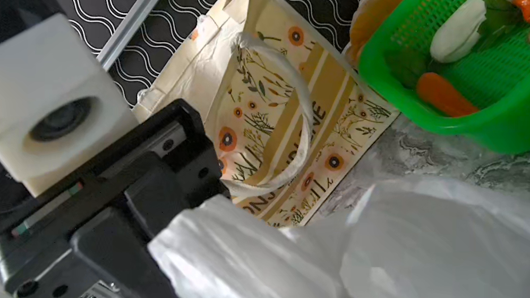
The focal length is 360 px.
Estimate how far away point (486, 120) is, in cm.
29.4
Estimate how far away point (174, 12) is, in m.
0.698
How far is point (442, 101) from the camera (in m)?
0.433
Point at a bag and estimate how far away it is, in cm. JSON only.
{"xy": [261, 74], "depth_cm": 46.6}
